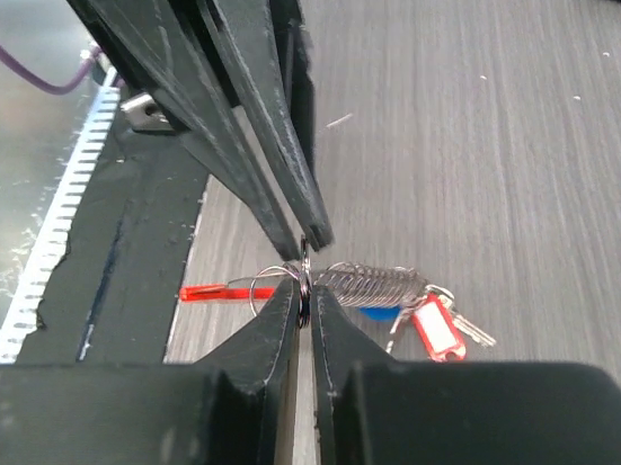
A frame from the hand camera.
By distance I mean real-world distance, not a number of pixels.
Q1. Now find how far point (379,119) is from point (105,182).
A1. About 229 millimeters.

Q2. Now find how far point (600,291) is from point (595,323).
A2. About 22 millimeters.

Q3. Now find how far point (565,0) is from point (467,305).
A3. About 304 millimeters.

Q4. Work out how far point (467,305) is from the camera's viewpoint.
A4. About 280 millimeters.

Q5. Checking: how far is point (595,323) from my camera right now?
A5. About 265 millimeters.

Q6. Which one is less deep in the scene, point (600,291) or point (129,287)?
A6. Point (600,291).

